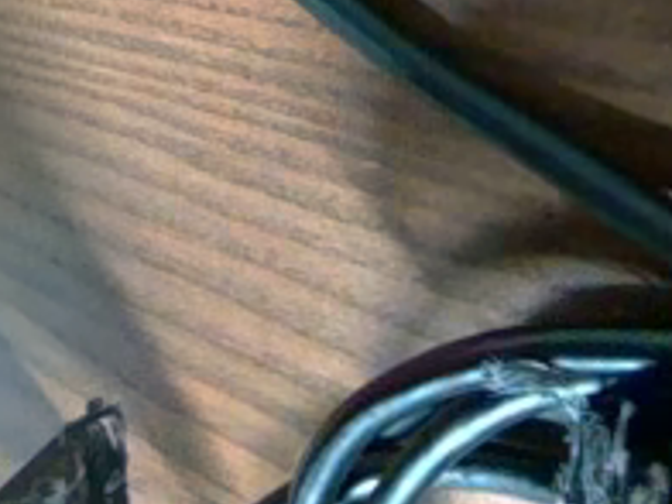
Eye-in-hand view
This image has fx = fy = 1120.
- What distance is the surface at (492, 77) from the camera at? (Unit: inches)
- 3.7 in
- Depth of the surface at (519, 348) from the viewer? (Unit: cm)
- 10.1 cm
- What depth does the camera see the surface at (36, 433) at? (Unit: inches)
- 7.7 in
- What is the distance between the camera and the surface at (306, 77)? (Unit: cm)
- 10.8 cm
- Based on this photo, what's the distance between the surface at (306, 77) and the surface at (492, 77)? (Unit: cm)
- 2.2 cm
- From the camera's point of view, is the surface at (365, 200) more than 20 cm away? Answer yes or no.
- No
